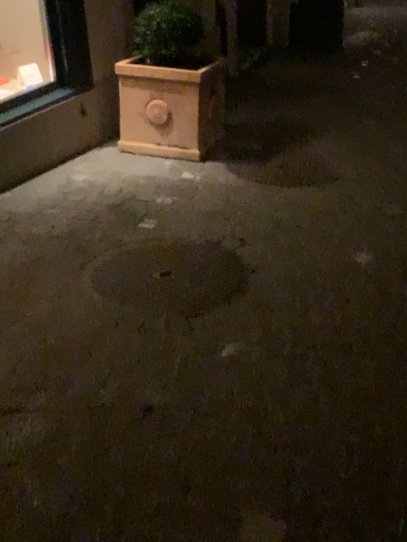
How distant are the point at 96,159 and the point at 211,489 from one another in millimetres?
2867

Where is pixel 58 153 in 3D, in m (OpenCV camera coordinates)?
(-0.87, -0.71, 4.47)

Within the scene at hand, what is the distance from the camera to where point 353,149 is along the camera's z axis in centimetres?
466

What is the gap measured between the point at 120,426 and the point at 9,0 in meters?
3.34

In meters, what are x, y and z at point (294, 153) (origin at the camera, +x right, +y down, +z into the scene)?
(0.57, -0.74, 4.62)

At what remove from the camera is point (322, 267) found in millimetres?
3151

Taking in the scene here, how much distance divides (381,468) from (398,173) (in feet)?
8.34

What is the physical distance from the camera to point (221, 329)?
2.73 metres

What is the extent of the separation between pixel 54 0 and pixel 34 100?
24.7 inches

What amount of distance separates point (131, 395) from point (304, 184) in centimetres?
209

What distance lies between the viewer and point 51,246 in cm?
336

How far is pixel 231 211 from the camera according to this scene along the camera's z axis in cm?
373

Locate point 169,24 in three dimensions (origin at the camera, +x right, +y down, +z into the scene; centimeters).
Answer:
(-21, -149, 438)

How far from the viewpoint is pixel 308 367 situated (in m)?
2.49

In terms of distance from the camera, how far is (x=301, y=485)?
199cm

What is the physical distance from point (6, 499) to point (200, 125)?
9.99ft

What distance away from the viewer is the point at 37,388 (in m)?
2.41

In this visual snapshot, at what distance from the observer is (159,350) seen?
260 centimetres
